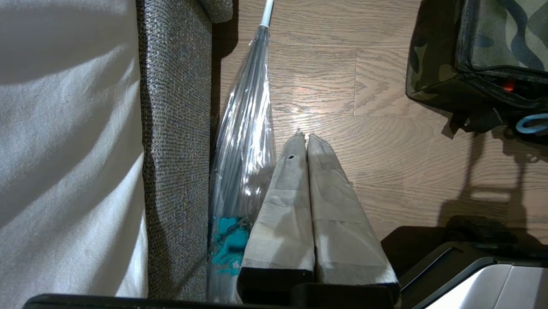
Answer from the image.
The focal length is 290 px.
Which object has the greater depth, the surface at (353, 53) or the bag at (507, 32)?
the surface at (353, 53)

distance camera the surface at (376, 80)
Use cm.
approx. 57.1 centimeters

Which of these is closer to the viewer: the surface at (189, 47) or the surface at (121, 182)?
the surface at (121, 182)

Is the camera closer to the surface at (293, 19) than to the surface at (466, 290)? Write 1 for yes and 0 for no.
0

Tell me the distance from the viewpoint to the surface at (386, 111). Use cm.
approx. 57.1 centimeters

